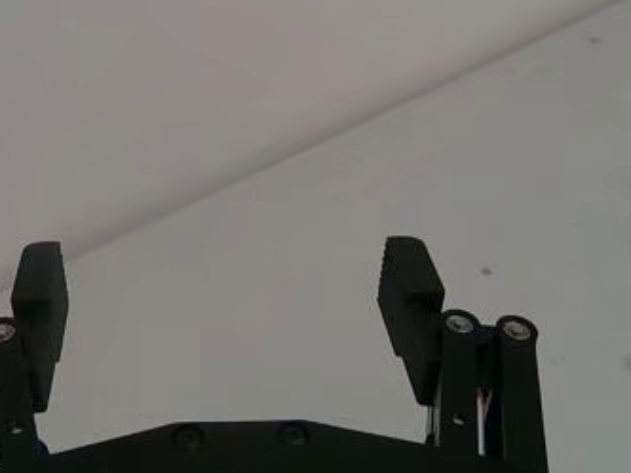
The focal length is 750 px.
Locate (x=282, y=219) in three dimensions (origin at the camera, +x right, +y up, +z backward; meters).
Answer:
(-0.022, 0.011, -0.473)

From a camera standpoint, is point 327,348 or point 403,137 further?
point 403,137

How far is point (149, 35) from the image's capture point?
1.434 ft

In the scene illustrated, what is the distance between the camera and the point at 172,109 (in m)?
0.476

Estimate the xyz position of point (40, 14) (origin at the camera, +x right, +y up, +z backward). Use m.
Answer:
(-0.150, 0.122, -0.386)

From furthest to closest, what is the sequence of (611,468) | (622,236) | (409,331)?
(622,236), (611,468), (409,331)

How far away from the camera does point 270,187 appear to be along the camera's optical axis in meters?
0.503

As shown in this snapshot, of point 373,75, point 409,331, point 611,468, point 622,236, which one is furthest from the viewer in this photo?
point 373,75

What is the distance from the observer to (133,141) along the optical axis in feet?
1.535

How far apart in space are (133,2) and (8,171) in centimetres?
12.5

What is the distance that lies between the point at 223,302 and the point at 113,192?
119 millimetres

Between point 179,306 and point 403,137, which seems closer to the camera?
point 179,306

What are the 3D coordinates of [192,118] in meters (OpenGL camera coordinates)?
(-0.082, 0.079, -0.490)

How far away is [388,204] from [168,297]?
150mm

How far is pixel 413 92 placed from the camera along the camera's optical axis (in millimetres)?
605

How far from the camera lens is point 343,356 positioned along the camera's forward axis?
384mm

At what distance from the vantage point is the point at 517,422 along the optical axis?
5.44 inches

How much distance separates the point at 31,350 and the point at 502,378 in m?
0.090

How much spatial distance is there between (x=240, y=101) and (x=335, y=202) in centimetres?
9.8

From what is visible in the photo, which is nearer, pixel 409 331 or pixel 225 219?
pixel 409 331

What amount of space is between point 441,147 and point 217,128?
154mm

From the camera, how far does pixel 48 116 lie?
1.381ft

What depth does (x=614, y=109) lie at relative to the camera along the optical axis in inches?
21.72
